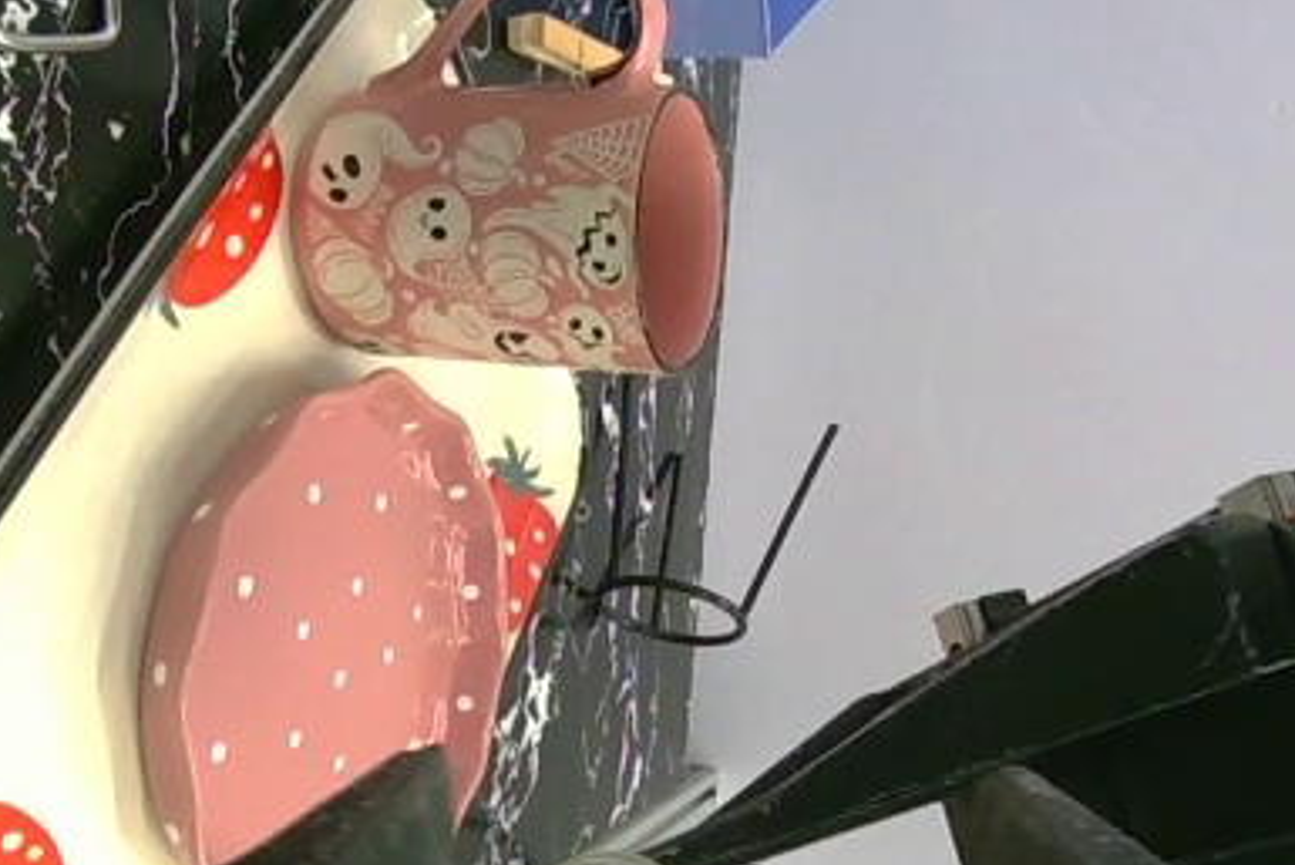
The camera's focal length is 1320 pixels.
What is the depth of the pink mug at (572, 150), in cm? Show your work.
Actual size ≈ 12.8 cm
Endpoints: (316, 129), (719, 162)
Size in the image = √((719 − 316)² + (162 − 129)²) = 404 px
Distance from the camera = focal length × actual size ÷ size in the image = 1320 × 12.8 ÷ 404 = 41.8 cm
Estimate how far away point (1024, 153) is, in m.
0.85
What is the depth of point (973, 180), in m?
0.86
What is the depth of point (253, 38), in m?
0.39
